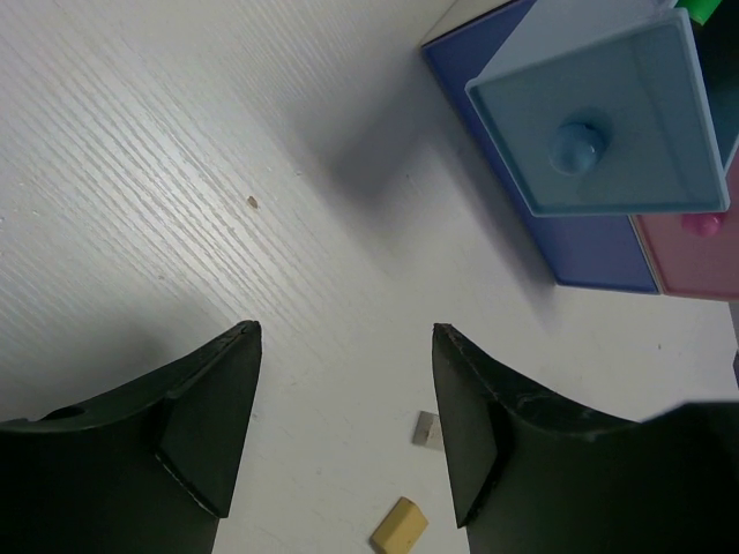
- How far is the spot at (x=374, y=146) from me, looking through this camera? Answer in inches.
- 10.2in
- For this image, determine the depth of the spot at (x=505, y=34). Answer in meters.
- 0.231m
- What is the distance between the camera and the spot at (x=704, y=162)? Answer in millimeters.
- 149mm
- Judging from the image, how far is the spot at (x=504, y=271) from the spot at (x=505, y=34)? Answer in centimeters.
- 16.4cm
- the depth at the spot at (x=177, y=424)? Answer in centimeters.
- 8.4cm
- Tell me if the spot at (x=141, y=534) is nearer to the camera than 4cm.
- no
